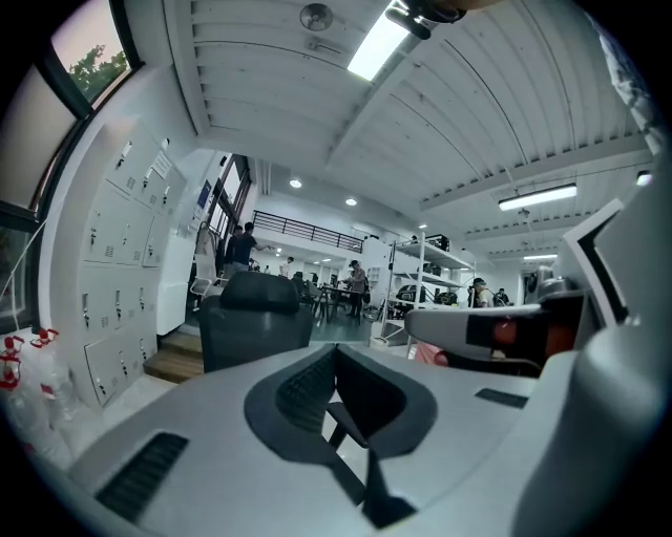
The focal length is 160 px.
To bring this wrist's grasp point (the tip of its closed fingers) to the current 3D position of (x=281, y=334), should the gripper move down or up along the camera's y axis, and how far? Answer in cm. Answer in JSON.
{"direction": "down", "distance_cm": 24.5}

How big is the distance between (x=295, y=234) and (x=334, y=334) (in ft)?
12.531

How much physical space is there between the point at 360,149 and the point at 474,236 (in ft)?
11.672

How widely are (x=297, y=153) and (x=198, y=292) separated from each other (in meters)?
2.333

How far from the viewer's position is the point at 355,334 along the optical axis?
268.6cm

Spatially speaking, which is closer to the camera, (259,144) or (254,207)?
(259,144)

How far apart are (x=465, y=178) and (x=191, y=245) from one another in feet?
12.420

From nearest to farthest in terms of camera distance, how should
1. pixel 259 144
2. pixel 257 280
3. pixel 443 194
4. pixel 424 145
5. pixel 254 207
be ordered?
pixel 257 280
pixel 424 145
pixel 259 144
pixel 443 194
pixel 254 207

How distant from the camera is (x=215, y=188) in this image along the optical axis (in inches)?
118.48

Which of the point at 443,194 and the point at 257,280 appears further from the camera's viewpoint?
the point at 443,194

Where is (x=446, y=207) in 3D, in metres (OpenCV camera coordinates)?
(2.077, -1.162, 2.485)

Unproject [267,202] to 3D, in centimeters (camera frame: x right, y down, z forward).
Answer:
(-228.4, -228.9, 498.4)

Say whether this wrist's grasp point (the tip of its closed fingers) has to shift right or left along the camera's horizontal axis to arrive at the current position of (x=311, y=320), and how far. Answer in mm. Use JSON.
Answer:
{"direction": "left", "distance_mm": 124}

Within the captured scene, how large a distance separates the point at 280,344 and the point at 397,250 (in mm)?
2367

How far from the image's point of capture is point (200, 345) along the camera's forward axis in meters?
1.315

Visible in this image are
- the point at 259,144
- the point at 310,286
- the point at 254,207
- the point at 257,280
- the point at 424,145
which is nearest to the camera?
the point at 257,280

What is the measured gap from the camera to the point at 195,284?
69.15 inches

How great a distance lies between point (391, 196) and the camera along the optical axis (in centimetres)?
248.9

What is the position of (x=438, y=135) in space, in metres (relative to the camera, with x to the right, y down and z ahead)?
(1.165, -1.506, 1.282)

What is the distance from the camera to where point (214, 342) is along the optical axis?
0.528 meters

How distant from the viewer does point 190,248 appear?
1.521 meters

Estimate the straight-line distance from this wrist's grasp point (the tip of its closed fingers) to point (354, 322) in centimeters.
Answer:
365.7

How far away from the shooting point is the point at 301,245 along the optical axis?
5374 mm

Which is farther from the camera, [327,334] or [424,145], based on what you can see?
[327,334]

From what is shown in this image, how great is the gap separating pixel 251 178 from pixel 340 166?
4.477m

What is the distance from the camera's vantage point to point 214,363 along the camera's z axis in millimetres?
496

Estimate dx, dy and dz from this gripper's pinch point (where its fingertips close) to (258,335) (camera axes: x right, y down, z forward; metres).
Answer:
(-0.340, 0.235, 0.528)
